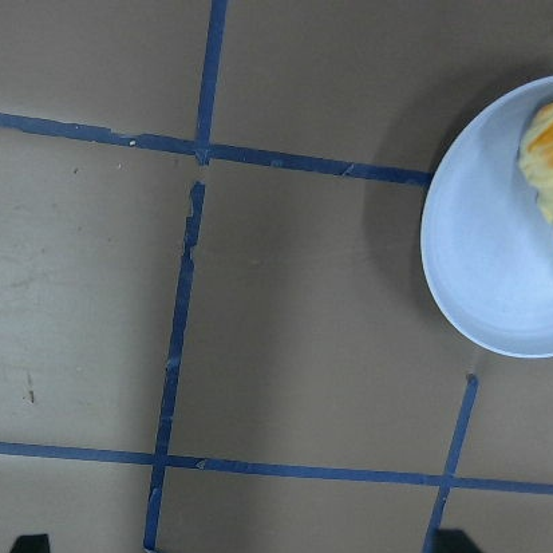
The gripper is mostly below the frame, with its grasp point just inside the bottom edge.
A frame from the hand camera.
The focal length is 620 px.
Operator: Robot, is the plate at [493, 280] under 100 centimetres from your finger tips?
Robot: Yes
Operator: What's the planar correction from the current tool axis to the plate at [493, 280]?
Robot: Right by 21.9 centimetres, then up by 5.7 centimetres
